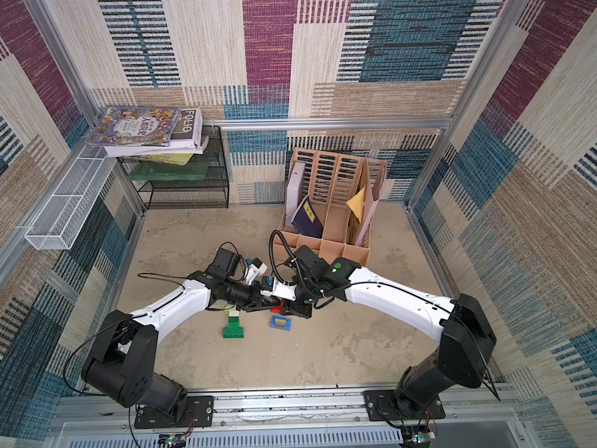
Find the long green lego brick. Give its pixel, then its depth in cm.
(228, 333), 86.5 cm
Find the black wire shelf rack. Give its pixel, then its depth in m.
(162, 184), 1.169 m
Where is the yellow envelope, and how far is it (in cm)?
(356, 204), 87.9 cm
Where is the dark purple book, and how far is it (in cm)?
(306, 220), 104.3 cm
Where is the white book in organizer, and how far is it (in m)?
(296, 185), 0.997 m
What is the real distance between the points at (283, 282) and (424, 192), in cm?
82.7
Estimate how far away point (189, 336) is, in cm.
88.0
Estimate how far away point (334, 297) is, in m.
0.60
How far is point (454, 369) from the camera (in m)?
0.46
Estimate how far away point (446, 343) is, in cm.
43.3
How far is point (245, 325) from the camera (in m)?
0.91
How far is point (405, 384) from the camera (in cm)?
64.2
